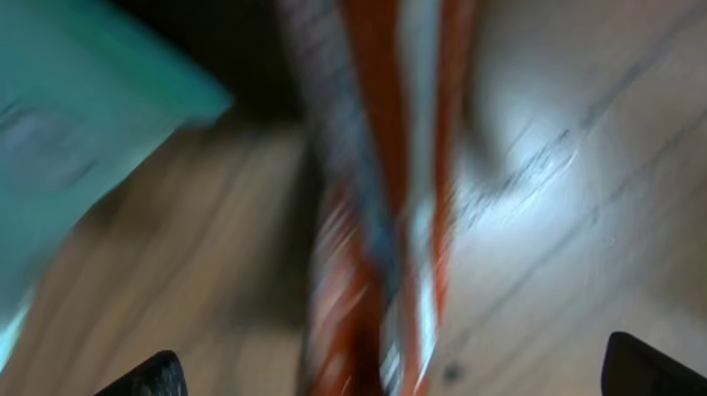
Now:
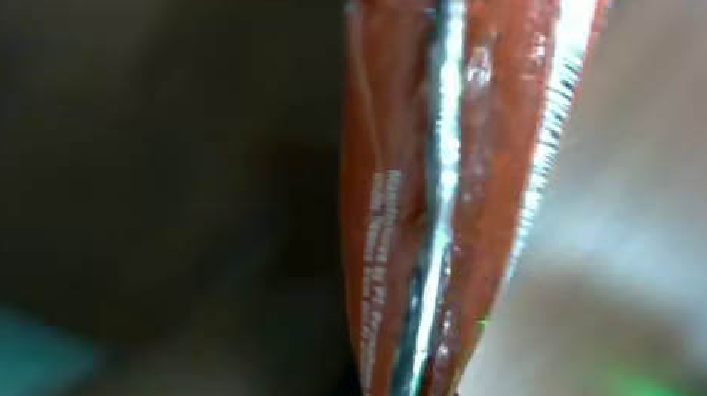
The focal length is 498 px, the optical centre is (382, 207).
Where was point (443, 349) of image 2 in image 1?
moved
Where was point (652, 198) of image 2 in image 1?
out of view
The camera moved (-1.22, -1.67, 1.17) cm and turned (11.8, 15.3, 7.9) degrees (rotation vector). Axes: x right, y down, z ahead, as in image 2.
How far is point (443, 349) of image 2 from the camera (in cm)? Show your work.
Same point in image 1: it moved, so can't triangulate
Estimated depth ≈ 6.0 cm
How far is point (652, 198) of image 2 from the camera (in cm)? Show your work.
Same point in image 1: out of view, so can't triangulate
Estimated depth ≈ 12.3 cm
